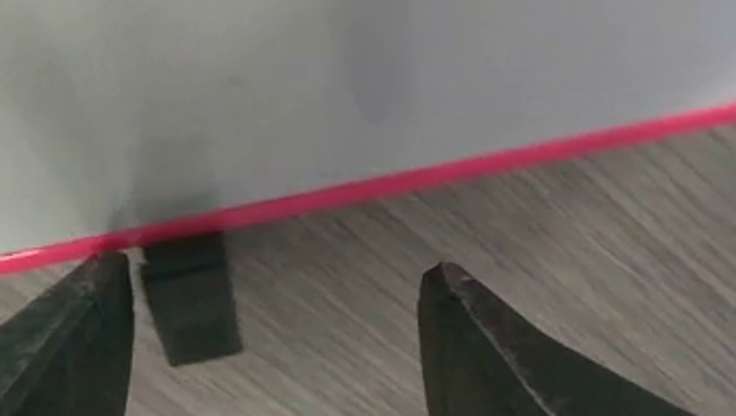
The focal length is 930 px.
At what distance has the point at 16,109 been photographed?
151 millimetres

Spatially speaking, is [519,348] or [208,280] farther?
[208,280]

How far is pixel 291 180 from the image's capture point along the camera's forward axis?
16.5cm

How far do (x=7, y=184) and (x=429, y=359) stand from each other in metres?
0.08

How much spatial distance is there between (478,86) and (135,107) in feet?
0.20

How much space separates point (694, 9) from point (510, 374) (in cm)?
9.4

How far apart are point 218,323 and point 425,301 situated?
0.127ft

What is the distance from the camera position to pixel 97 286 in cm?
13.0

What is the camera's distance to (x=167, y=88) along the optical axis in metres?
0.15

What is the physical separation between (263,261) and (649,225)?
7.5 cm

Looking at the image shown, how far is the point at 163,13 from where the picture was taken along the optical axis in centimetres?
14.9

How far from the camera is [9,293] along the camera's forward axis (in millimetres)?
165

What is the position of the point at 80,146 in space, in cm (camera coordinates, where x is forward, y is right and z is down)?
(15.5, -5.0, -1.1)

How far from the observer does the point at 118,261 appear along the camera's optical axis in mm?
145

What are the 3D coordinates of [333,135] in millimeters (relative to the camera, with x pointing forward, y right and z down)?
(163, -6, -13)

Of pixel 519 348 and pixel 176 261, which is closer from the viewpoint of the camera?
pixel 519 348

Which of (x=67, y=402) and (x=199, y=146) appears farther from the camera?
(x=199, y=146)

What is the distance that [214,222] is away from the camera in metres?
0.17

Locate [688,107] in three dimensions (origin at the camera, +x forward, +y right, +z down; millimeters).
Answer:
(174, 58, -19)

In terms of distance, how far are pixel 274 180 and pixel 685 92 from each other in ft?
0.25

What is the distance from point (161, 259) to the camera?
0.16 meters
